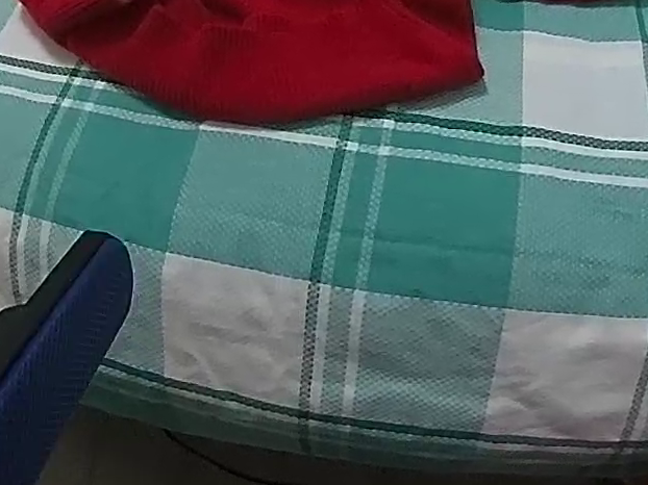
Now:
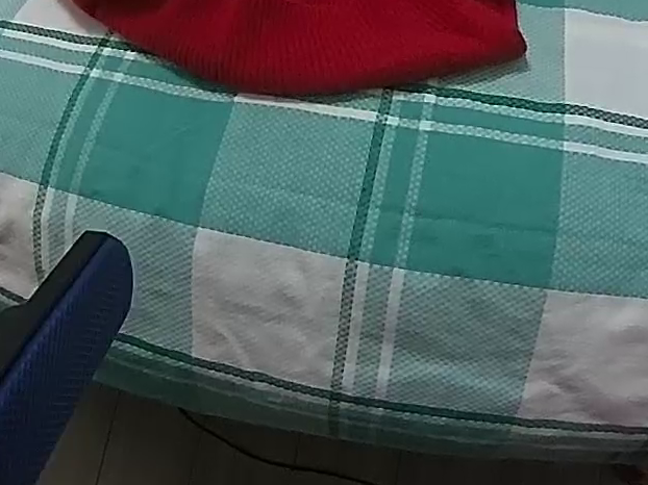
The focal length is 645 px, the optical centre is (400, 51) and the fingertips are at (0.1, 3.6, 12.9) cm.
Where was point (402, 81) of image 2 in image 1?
[362, 107]
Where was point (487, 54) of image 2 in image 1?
[445, 79]
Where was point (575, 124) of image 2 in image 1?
[532, 146]
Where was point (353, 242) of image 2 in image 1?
[315, 264]
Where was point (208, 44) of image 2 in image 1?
[174, 73]
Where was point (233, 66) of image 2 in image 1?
[198, 95]
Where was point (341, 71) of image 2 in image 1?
[302, 98]
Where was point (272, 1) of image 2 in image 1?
[235, 31]
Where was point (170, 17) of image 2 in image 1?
[137, 47]
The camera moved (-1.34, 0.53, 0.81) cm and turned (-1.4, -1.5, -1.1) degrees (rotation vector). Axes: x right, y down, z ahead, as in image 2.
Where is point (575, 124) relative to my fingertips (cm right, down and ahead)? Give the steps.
Match in image 1: (532, 146)
Lens distortion: too large to triangulate
Depth ~ 32.6 cm
Right of the camera ~ 9.1 cm
Down from the camera ~ 3.8 cm
From the fingertips = (right, down, depth) - fingertips = (9.1, 3.8, 32.6) - (0.1, 3.6, 12.9) = (9.0, 0.2, 19.7) cm
Between the fingers? no
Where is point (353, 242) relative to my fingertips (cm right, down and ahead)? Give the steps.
Match in image 1: (315, 264)
Lens distortion: too large to triangulate
Depth ~ 29.5 cm
Right of the camera ~ -2.2 cm
Down from the camera ~ 9.0 cm
From the fingertips = (right, down, depth) - fingertips = (-2.2, 9.0, 29.5) - (0.1, 3.6, 12.9) = (-2.3, 5.4, 16.6) cm
Between the fingers? no
